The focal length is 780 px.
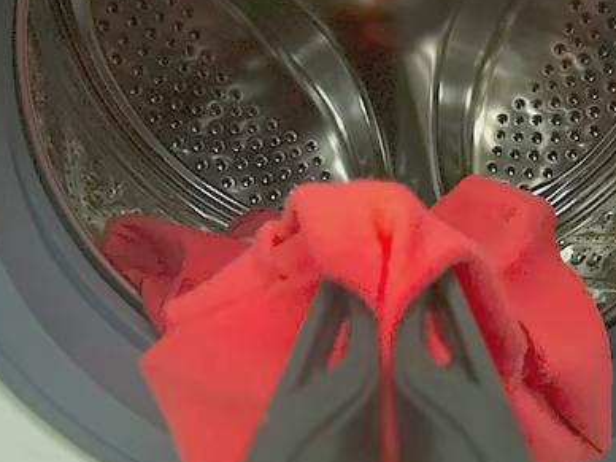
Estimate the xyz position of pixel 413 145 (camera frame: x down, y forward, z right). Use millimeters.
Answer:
(-60, 555, 76)

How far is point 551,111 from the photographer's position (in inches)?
21.99

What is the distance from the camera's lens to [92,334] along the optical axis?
0.31 meters

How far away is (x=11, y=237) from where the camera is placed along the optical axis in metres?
0.28

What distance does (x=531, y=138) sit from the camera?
57.0cm

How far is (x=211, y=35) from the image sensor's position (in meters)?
0.54

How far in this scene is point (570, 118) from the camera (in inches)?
22.03

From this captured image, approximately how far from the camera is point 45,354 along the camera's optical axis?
0.28 m

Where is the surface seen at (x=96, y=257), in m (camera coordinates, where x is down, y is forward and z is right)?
(0.011, 0.348, -0.089)

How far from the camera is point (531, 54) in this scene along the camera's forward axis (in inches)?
21.00

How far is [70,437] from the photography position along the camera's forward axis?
0.30 m

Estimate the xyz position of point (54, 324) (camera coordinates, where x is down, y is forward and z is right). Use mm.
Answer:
(32, 291, -87)
